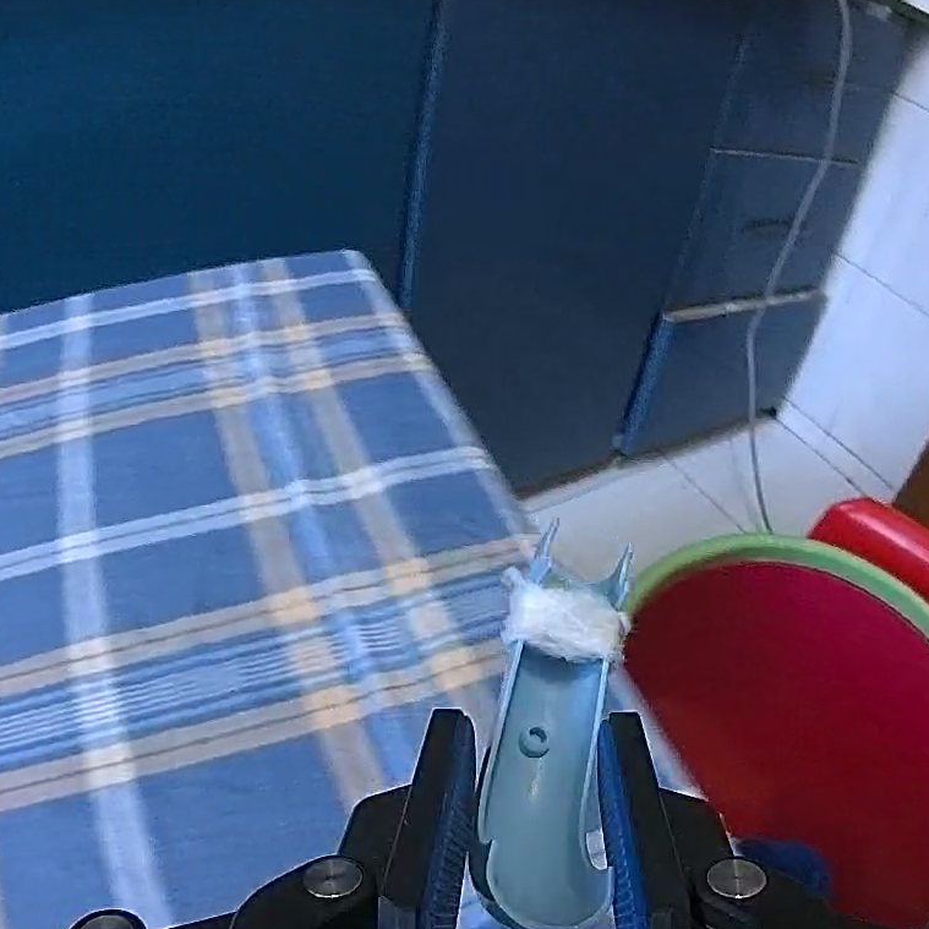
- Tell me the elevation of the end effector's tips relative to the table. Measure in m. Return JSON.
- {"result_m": 0.073}
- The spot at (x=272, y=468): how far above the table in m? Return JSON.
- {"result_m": 0.000}
